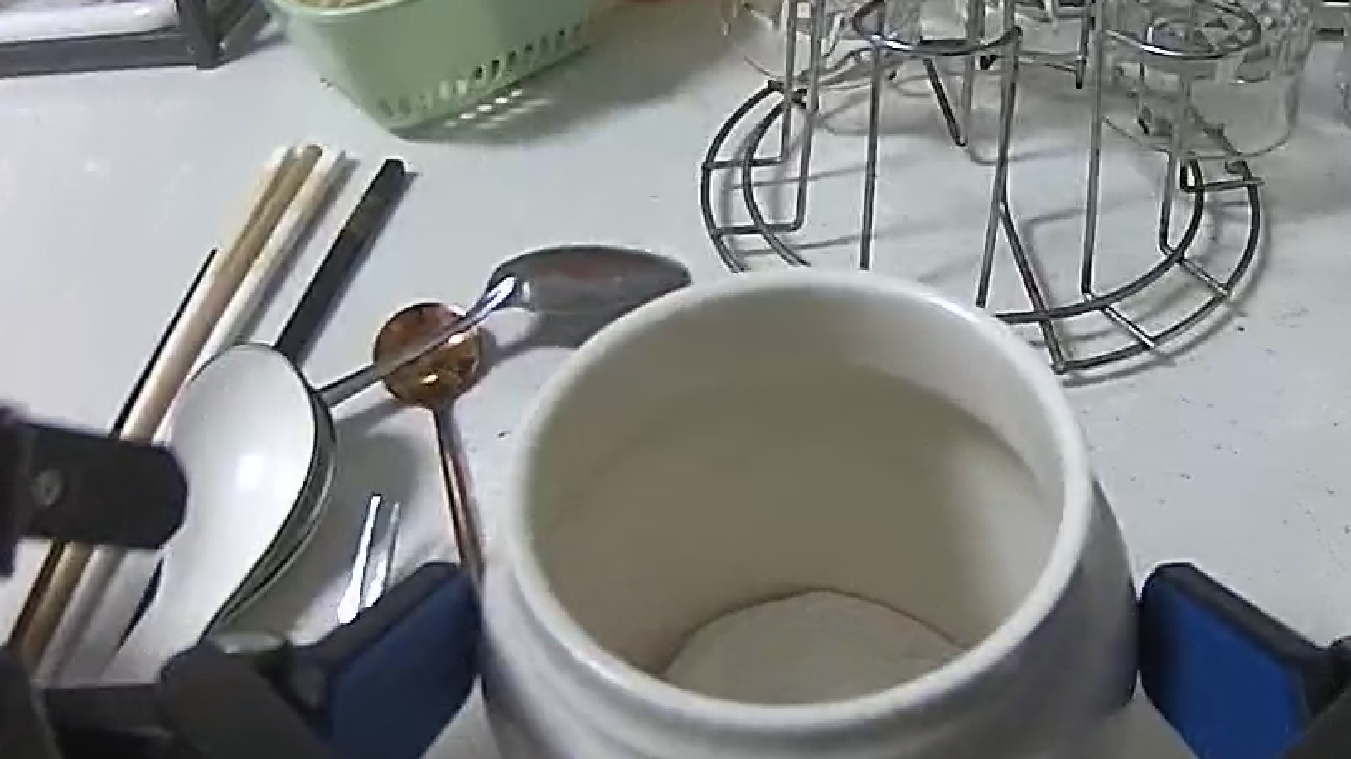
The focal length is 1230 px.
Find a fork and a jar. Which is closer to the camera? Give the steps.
Fork: pixel (372, 547), depth ≈ 27.8 cm
Jar: pixel (803, 522), depth ≈ 15.6 cm
Compare the depths: 15.6 < 27.8
Answer: jar
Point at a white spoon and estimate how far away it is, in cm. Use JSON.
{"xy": [256, 448], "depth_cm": 27.1}
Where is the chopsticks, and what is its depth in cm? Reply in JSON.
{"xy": [256, 290], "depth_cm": 34.8}
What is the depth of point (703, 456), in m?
0.15
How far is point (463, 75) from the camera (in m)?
0.40
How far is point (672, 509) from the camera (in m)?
0.15
